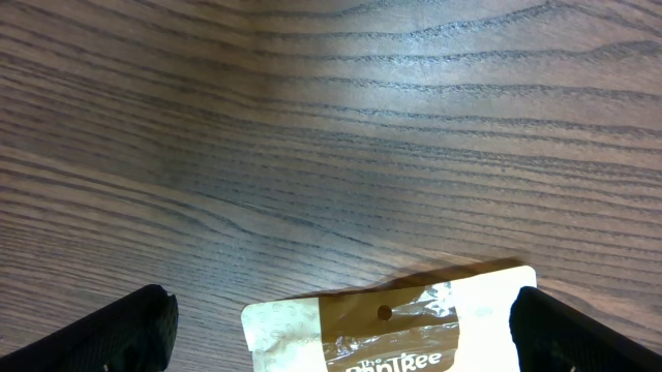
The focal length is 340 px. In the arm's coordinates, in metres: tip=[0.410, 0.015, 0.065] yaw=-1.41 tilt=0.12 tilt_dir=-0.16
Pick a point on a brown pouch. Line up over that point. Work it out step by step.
Brown pouch: at (432, 327)
Where the gripper would land: (324, 207)
Offset right in the picture ≈ 0.055 m
Offset up in the picture ≈ -0.061 m
Picture right, in the arm's axes = (cos(yaw), sin(yaw)) = (cos(-1.41), sin(-1.41)) = (0.160, -0.987)
Picture up, in the arm's axes = (-sin(yaw), cos(yaw)) = (0.987, 0.160)
Move = offset right × picture right + offset up × picture up = 0.055 × (0.160, -0.987) + (-0.061) × (0.987, 0.160) = (-0.051, -0.064) m
Target = tip + move = (0.410, 0.015) + (-0.051, -0.064) = (0.359, -0.049) m
Length of the move = √((-0.051)² + (-0.064)²) = 0.082 m
Lined up before the move (within 0.02 m)? 0.082 ≥ 0.02, so no
